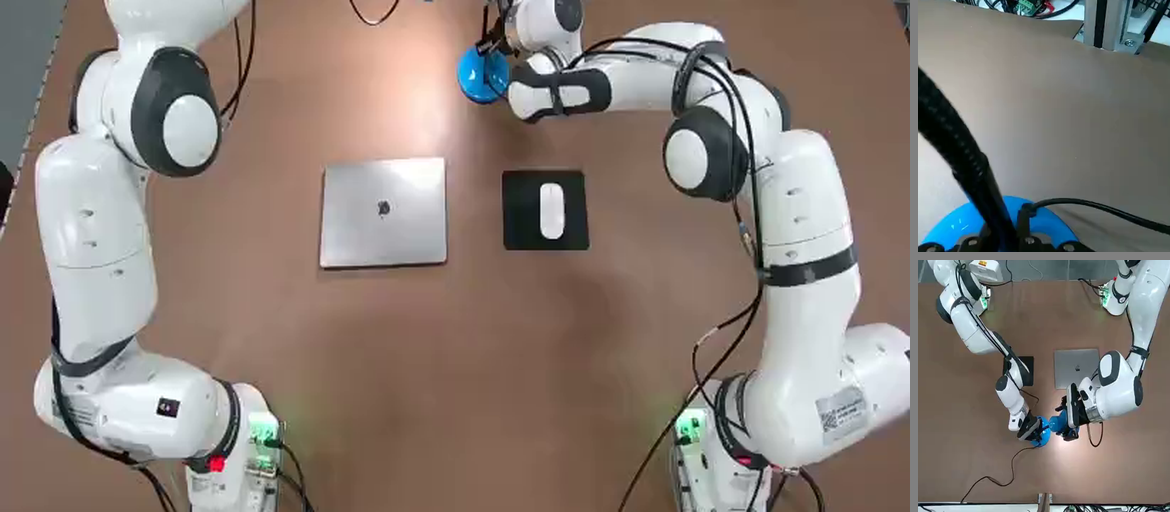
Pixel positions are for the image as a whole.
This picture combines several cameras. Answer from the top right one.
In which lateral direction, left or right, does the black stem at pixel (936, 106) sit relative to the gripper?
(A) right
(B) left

B

